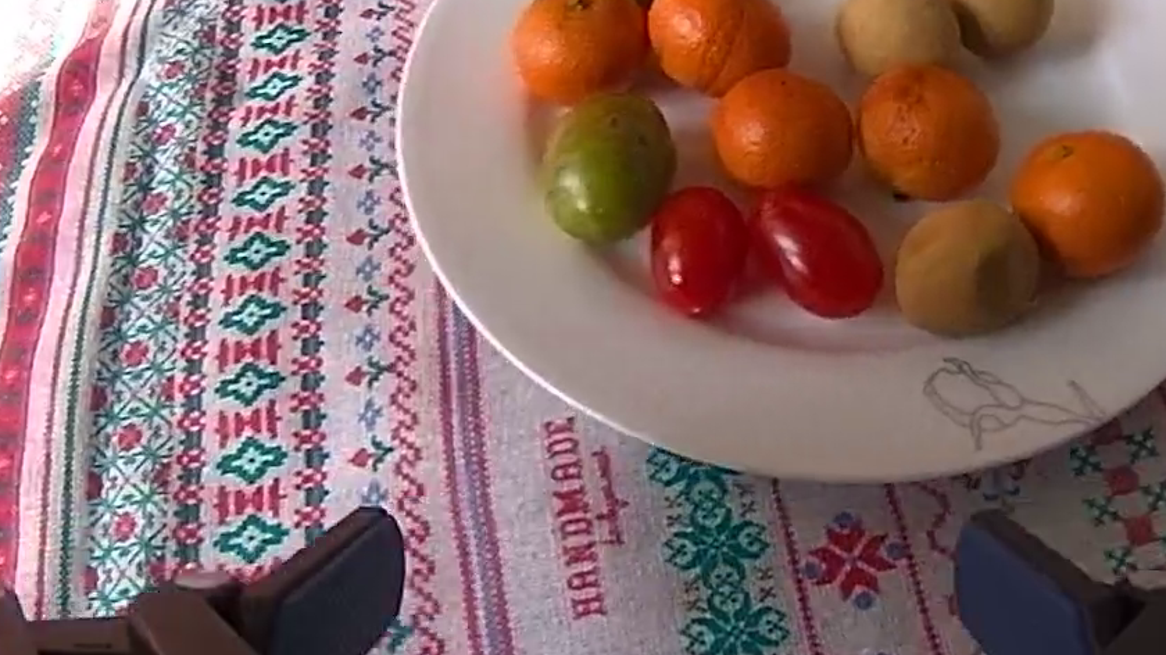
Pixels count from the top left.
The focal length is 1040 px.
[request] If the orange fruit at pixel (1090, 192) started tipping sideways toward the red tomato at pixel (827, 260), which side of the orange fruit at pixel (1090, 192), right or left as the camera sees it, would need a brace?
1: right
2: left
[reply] 2: left
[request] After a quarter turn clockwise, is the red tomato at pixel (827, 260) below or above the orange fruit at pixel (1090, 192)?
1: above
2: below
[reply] 1: above
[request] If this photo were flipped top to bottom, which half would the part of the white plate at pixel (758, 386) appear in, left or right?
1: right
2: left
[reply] 1: right
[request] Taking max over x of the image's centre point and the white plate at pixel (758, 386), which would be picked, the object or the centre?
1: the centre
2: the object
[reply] 2: the object
